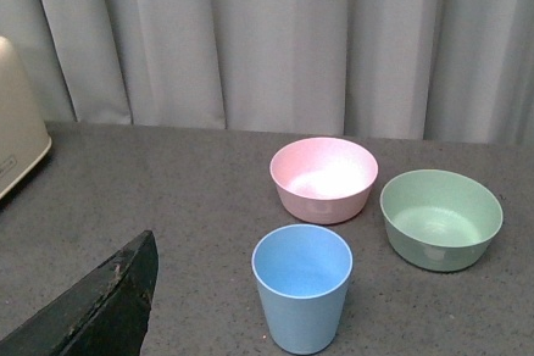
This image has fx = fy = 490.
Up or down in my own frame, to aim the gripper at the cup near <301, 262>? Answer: down
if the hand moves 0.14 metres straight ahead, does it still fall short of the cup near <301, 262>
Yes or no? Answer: yes
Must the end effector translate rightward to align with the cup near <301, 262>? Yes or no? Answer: no
